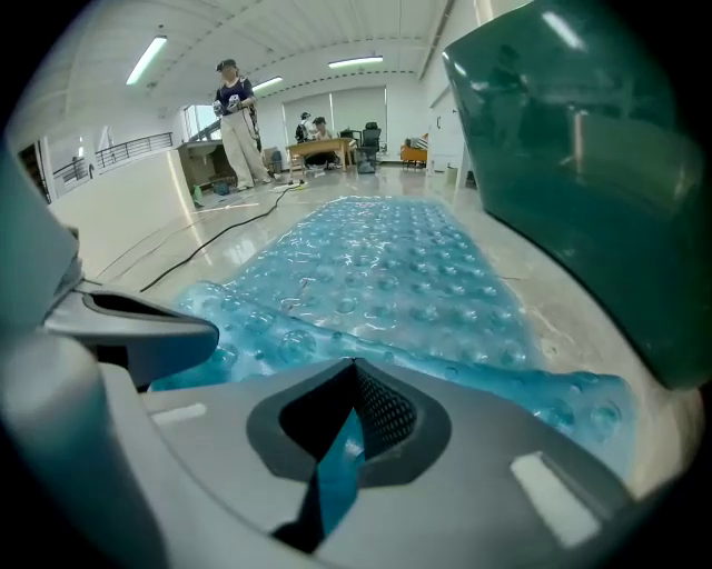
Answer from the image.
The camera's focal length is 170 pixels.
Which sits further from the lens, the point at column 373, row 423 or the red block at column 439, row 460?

not in view

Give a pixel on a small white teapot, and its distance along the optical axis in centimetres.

not found

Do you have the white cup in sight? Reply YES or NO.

NO

